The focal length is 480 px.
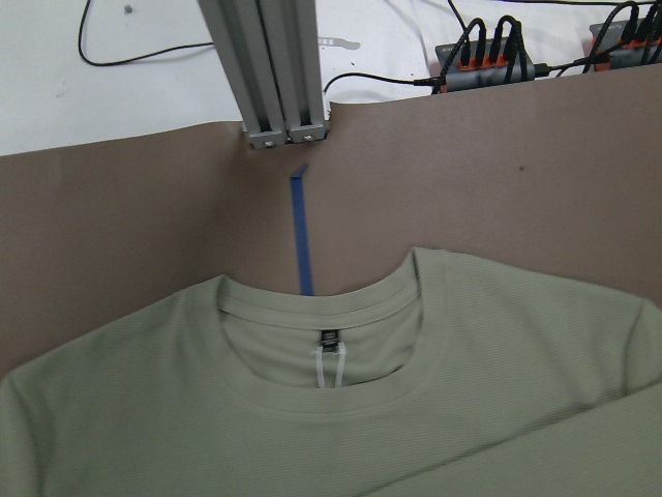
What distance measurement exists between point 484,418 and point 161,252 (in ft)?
0.908

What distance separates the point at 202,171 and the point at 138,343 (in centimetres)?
14.7

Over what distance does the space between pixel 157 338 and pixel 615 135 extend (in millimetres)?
406

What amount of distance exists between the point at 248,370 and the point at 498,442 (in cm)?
18.6

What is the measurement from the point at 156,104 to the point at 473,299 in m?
0.411

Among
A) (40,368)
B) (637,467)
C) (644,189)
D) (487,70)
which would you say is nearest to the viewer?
(637,467)

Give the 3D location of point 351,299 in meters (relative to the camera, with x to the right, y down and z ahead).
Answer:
(0.015, 0.041, 0.368)

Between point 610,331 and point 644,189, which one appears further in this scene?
point 644,189

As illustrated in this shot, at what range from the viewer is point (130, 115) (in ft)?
1.780

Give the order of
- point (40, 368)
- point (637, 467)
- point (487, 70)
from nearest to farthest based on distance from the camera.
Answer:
point (637, 467) → point (40, 368) → point (487, 70)

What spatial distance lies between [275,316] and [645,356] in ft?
0.900

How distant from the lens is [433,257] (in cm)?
37.1

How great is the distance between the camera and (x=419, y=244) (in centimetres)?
38.0

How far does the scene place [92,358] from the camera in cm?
36.2

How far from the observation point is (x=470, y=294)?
36.5 cm

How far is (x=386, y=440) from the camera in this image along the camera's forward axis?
1.115ft

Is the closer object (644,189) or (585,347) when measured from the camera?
(585,347)

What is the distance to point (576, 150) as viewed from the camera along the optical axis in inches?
15.61

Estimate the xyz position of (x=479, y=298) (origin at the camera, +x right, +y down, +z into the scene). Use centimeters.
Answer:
(11.2, 3.9, 36.4)

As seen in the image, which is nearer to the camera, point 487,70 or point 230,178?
point 230,178

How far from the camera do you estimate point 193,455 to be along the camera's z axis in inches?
13.44

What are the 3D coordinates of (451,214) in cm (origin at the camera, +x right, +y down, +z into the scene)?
(9.6, -2.6, 38.6)

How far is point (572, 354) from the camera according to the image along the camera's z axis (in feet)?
1.151
